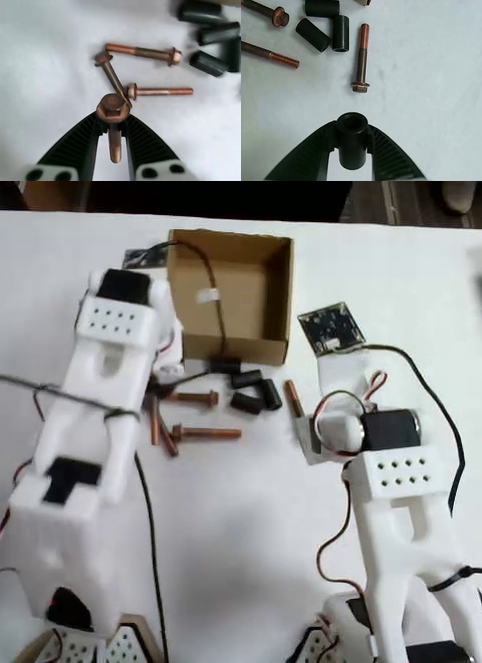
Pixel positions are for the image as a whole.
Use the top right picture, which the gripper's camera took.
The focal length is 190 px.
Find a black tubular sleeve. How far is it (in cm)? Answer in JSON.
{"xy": [352, 142], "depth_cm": 11.6}
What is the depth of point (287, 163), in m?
0.091
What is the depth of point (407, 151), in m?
0.217
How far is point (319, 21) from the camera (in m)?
0.208
